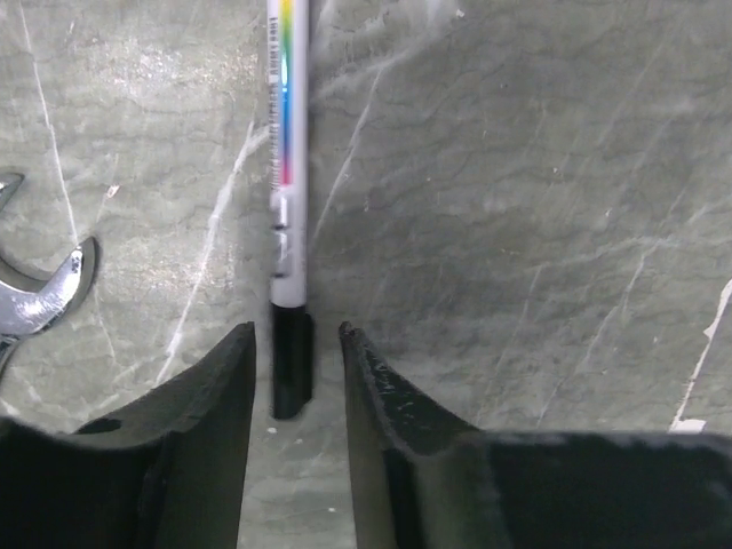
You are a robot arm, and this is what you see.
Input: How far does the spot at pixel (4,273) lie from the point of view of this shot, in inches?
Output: The depth is 5.6 inches.
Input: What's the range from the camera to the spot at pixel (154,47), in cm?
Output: 13.1 centimetres.
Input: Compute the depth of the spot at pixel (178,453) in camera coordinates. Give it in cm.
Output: Maybe 7.2 centimetres.
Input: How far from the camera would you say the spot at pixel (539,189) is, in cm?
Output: I'd say 15.6 centimetres.
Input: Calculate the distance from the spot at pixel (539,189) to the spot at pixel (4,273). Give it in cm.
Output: Somewhere around 16.8 centimetres.
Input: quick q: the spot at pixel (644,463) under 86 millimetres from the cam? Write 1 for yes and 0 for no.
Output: 1
